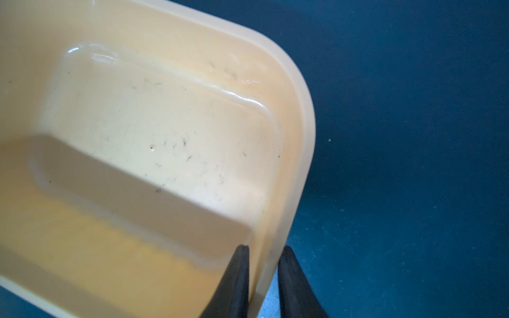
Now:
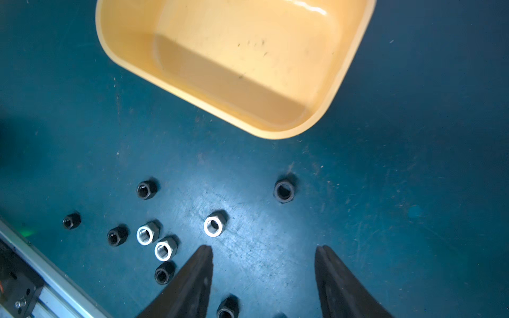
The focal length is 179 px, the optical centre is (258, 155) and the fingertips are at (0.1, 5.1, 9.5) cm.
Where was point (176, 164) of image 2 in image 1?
out of view
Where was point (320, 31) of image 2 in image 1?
[260, 127]
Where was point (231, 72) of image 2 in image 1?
[144, 184]
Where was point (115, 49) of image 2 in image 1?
out of view
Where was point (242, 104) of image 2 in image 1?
[162, 229]
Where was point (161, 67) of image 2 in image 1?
[45, 181]
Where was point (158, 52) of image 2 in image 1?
[41, 160]
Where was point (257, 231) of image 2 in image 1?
out of view
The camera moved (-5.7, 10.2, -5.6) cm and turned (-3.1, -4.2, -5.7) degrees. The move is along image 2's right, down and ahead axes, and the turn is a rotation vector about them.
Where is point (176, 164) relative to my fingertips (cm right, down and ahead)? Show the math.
Same point in image 1: out of view, so can't triangulate
Depth by eye ≈ 23.9 cm
Right of the camera ≈ -11.0 cm
Down from the camera ≈ 1.0 cm
Offset = (right, down, depth) − fingertips = (-11.0, 1.0, 23.9) − (0.1, 5.1, 9.5) = (-11.1, -4.1, 14.4) cm
Is that point where the fingertips would close? no
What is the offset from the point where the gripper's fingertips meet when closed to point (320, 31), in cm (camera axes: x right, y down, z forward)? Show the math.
Same point in image 1: (260, 127)
Lens distortion: small, but non-square pixels can throw off triangulation
Depth by eye ≈ 20.6 cm
Right of the camera ≈ 7.1 cm
Down from the camera ≈ -13.4 cm
Offset = (right, down, depth) − fingertips = (7.1, -13.4, 20.6) − (0.1, 5.1, 9.5) = (7.0, -18.5, 11.1) cm
Is that point where the fingertips would close? no
